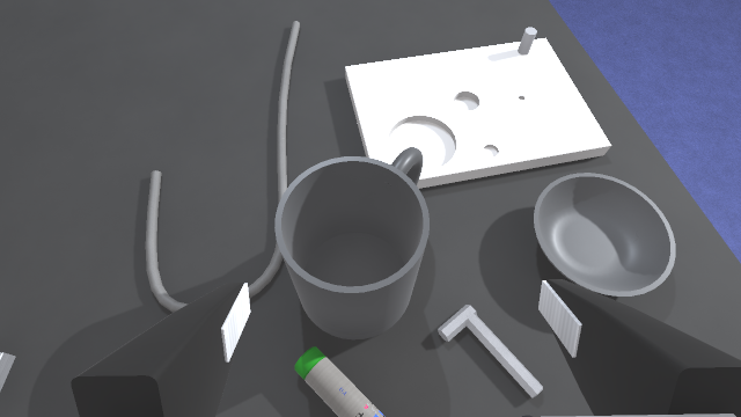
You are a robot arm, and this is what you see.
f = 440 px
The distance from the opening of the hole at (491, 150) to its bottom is 3 mm.
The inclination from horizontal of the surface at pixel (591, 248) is 0°.
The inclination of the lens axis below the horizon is 60°.
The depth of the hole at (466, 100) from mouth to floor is 6 mm.
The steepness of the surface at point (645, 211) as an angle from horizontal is 61°.
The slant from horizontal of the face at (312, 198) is 90°.
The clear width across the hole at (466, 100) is 20 mm.
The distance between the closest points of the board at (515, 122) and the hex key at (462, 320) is 90 mm.
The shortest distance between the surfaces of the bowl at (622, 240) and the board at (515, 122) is 26 mm.
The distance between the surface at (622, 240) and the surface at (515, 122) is 112 mm.
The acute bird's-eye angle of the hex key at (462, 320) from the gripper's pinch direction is 52°.
